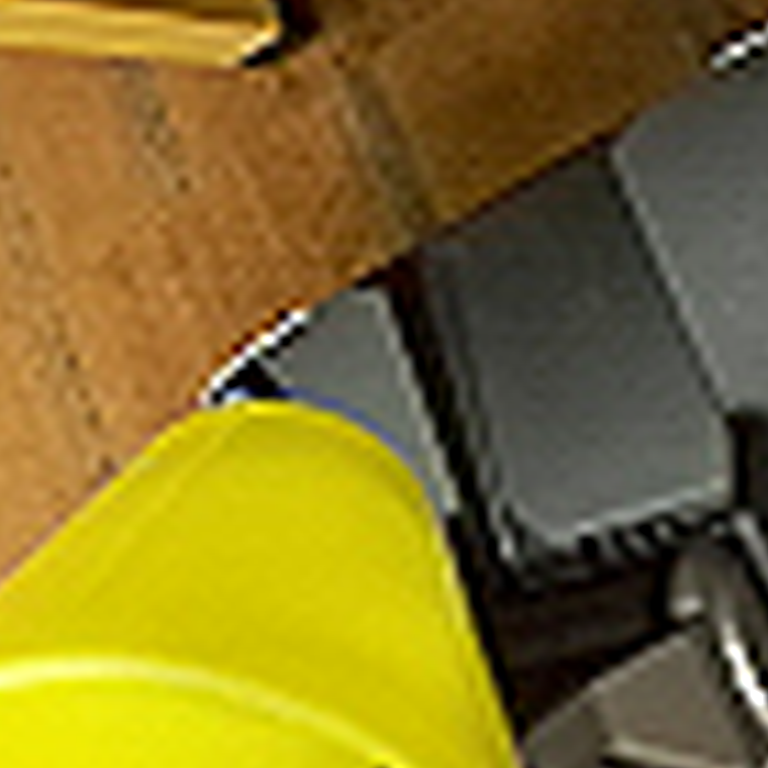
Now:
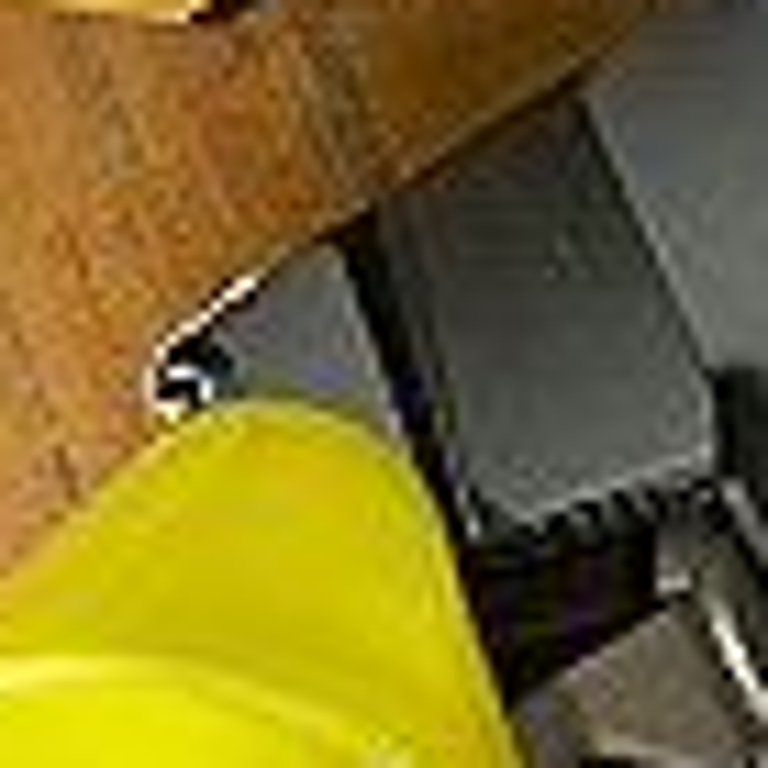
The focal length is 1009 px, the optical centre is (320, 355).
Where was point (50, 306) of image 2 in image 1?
[103, 326]
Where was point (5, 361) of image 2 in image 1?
[59, 378]
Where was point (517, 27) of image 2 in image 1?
[551, 76]
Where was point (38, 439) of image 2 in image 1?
[91, 454]
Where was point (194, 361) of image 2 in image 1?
[250, 391]
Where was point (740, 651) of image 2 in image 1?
[748, 667]
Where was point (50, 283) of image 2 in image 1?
[103, 305]
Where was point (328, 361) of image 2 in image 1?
[375, 395]
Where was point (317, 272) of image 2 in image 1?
[363, 314]
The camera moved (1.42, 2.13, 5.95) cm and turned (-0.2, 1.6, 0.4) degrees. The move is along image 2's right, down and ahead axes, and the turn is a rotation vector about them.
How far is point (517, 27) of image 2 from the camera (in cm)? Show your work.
Match in image 1: (551, 76)
Lens distortion: small
Without the rotation = (551, 76) rotated by (0.2, -1.6, -0.4) degrees = (520, 72)
Shift in y = 72 − 27 = 45 px
Pixels from centre = 72 − 355 = -283 px
Depth = (focal length × move down − pixels from centre × move ahead) / shift = (1009 × 2.13 − (-283) × 5.95) / 45 = (2149.17 − (-1683.85)) / 45 = 3833.02 / 45 = 85.2 cm
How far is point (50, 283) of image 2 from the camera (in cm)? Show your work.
Match in image 1: (103, 305)
Lens distortion: small
Without the rotation = (103, 305) rotated by (0.2, -1.6, -0.4) degrees = (73, 303)
Shift in x = 73 − 50 = 23 px
Pixels from centre = 73 − 320 = -247 px
Depth = (focal length × move right − pixels from centre × move ahead) / shift = (1009 × 1.42 − (-247) × 5.95) / 23 = (1432.78 − (-1469.65)) / 23 = 2902.43 / 23 = 126.2 cm
